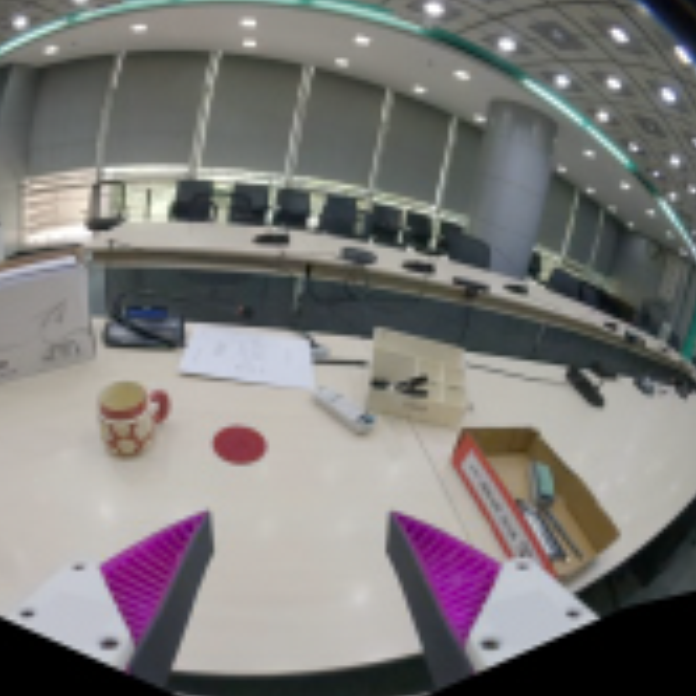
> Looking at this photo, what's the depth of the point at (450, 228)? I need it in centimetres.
618.3
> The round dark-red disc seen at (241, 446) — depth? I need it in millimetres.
568
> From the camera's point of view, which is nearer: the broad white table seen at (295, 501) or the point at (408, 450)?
broad white table seen at (295, 501)
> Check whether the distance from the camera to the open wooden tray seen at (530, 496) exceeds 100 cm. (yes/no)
no
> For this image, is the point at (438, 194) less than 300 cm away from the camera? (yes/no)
no
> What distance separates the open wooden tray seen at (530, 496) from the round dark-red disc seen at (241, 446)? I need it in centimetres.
54.9
